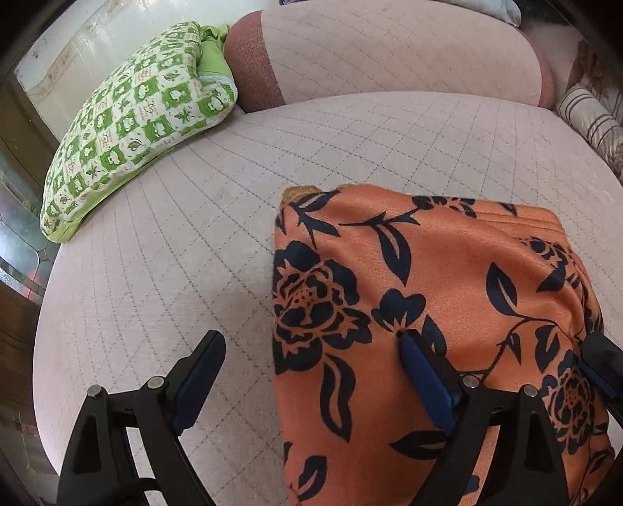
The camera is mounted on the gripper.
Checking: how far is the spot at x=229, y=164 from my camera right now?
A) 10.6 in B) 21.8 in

A

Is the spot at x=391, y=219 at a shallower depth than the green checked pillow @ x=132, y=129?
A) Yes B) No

A

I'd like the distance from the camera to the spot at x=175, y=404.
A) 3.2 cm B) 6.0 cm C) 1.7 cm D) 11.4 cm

B

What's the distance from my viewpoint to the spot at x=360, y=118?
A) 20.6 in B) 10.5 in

B

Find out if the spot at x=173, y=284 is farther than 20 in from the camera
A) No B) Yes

A

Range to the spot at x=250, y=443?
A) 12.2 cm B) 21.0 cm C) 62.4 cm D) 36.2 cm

A

